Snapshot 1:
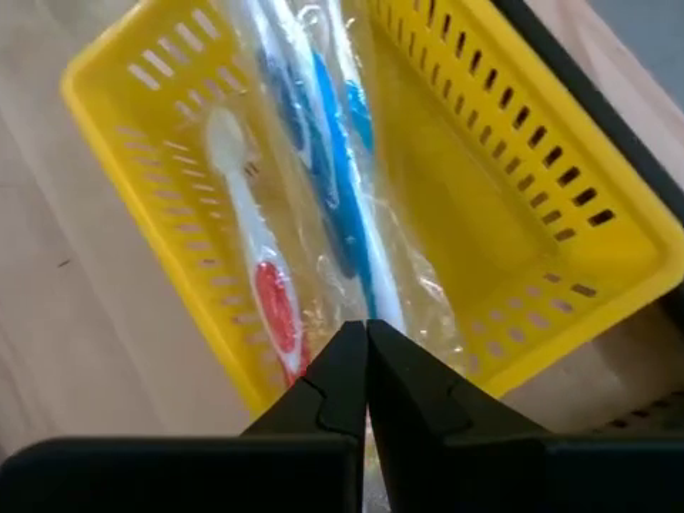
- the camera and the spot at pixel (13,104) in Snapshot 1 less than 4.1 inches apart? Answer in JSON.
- {"result": false}
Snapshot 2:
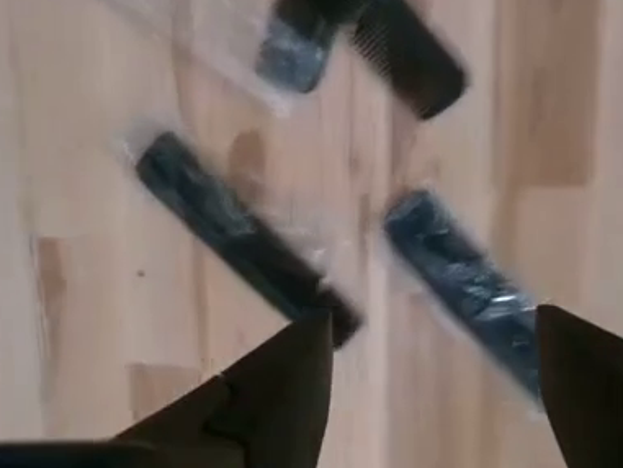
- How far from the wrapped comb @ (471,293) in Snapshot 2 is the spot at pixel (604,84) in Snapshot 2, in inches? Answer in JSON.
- {"result_in": 4.1}
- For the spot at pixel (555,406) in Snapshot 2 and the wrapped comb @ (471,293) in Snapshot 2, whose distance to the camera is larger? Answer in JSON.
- {"result": "wrapped comb @ (471,293) in Snapshot 2"}
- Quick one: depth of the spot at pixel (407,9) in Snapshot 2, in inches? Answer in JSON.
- {"result_in": 8.5}
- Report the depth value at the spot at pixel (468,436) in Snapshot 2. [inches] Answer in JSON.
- {"result_in": 9.6}
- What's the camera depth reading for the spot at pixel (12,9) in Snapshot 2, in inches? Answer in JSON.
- {"result_in": 10.4}
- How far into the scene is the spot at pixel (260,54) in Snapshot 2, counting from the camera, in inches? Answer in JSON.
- {"result_in": 9.3}
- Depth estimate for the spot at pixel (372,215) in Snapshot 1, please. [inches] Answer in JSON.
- {"result_in": 5.4}
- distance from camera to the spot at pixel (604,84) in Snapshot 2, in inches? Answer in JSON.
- {"result_in": 8.0}
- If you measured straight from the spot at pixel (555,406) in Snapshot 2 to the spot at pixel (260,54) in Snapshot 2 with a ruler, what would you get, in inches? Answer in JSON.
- {"result_in": 7.7}
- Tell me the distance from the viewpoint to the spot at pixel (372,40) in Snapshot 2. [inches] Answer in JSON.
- {"result_in": 8.8}
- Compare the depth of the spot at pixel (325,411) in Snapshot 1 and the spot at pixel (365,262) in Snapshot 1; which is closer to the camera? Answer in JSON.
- {"result": "spot at pixel (325,411) in Snapshot 1"}
